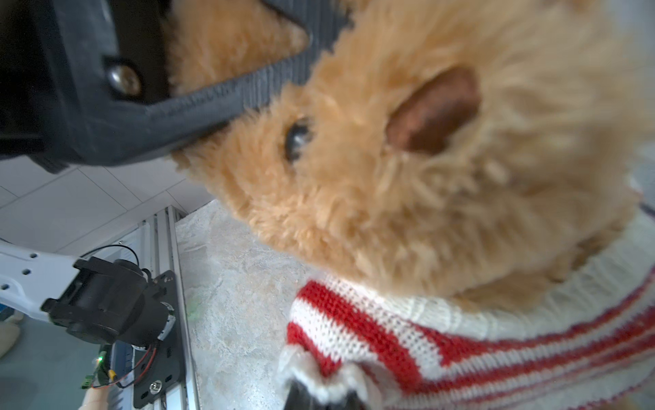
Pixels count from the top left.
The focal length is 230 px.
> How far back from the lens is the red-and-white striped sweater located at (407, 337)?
2.8 inches
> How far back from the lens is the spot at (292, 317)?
3.4 inches
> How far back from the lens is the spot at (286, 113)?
2.4 inches
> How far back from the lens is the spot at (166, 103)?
2.5 inches
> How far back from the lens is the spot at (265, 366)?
12.3 inches
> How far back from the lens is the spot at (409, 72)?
1.9 inches
